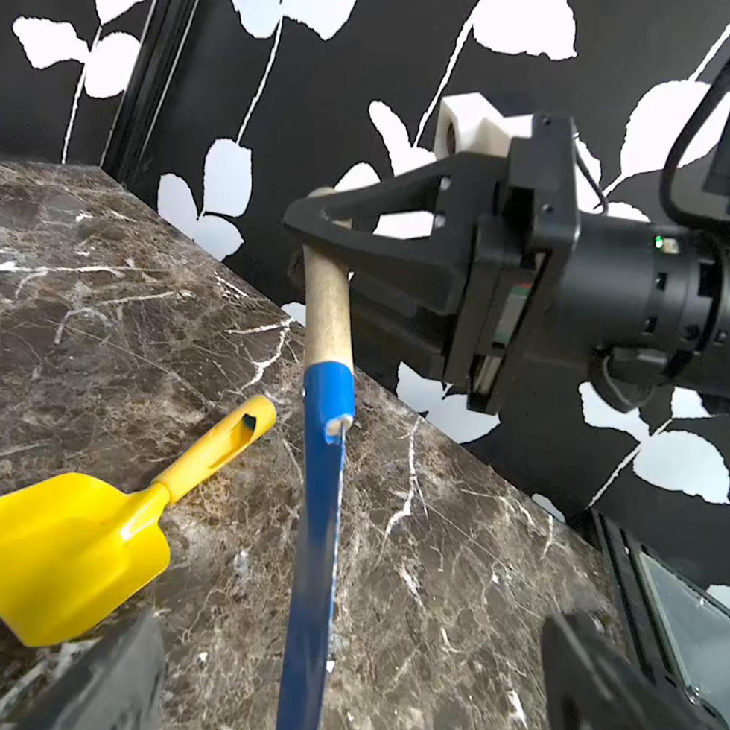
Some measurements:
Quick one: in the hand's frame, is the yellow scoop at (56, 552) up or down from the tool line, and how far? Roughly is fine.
Down 8 cm.

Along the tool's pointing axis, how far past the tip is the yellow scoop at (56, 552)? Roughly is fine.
10 cm.

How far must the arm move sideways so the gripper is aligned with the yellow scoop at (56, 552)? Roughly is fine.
Left 13 cm.

